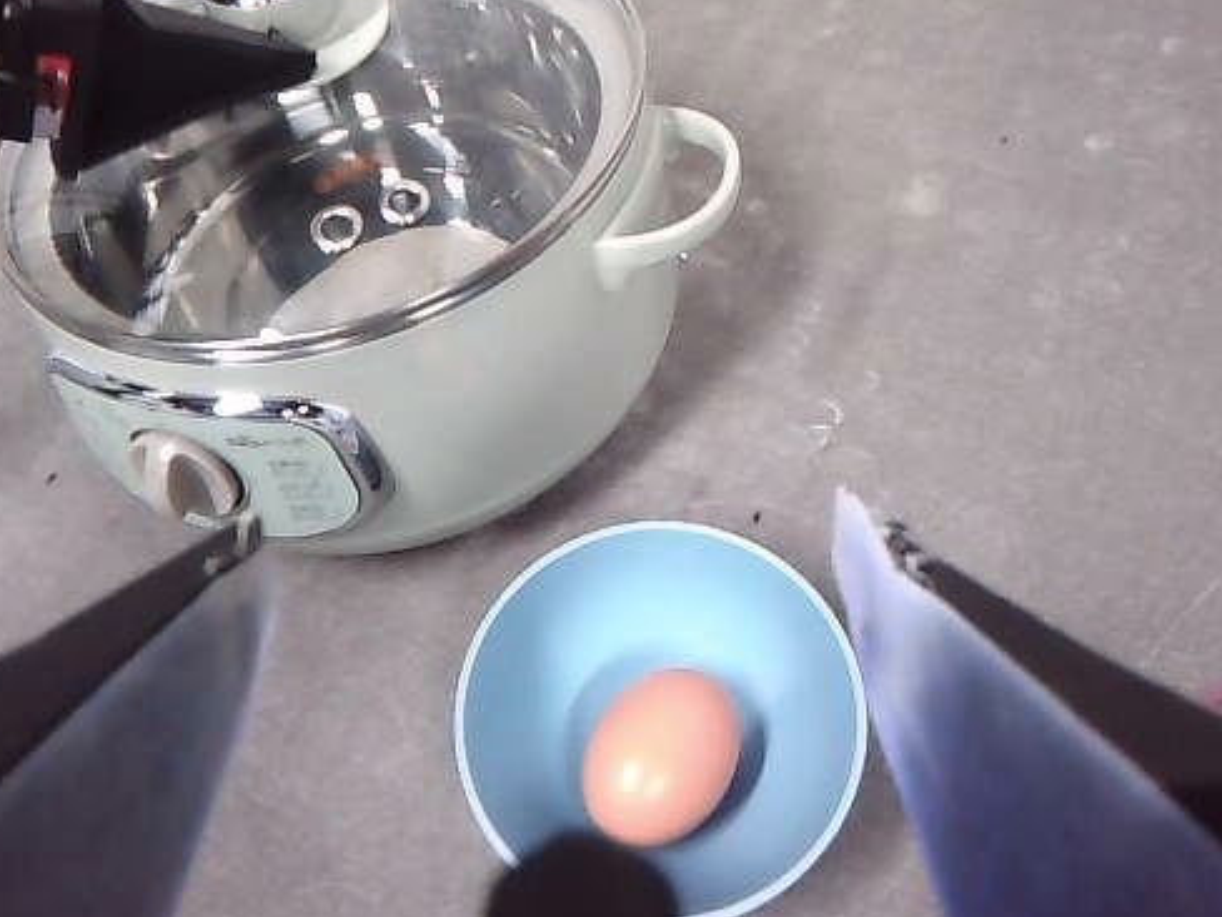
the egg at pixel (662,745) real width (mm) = 42
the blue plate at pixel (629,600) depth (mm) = 381
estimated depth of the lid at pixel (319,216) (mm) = 487
